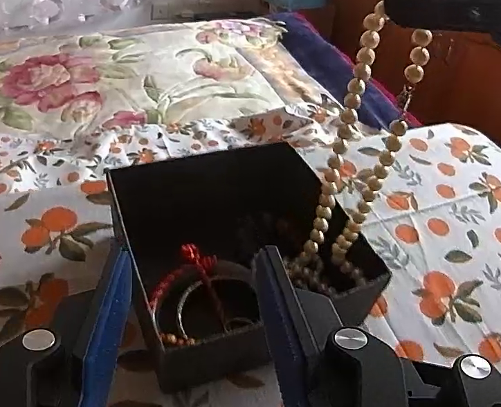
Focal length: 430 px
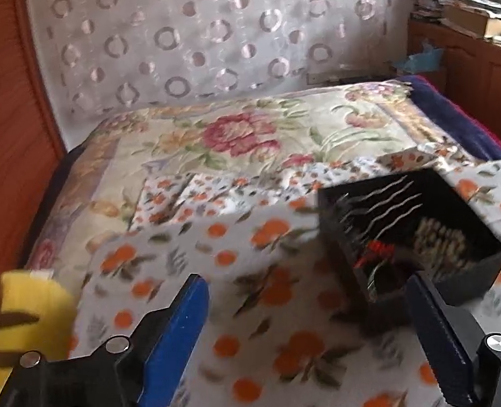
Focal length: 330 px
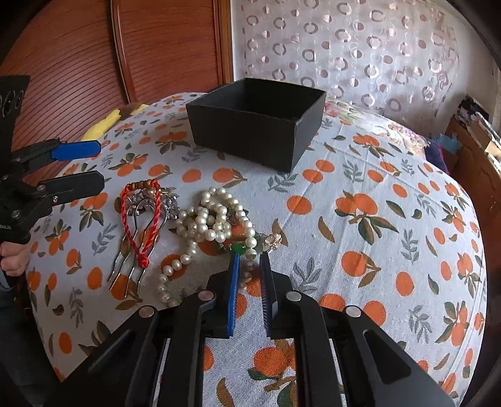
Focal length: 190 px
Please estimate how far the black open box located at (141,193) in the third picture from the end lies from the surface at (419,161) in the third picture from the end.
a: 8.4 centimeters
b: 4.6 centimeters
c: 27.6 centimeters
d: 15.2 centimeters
c

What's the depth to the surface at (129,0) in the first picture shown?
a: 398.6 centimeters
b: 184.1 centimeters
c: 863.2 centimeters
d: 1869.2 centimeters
b

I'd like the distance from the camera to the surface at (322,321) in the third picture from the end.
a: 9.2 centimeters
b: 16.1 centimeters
a

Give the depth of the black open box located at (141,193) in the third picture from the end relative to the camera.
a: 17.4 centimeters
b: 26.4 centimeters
b

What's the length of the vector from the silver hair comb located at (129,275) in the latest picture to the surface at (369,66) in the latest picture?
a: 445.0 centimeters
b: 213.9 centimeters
b

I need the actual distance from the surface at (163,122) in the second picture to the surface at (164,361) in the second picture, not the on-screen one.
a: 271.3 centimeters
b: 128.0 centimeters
b

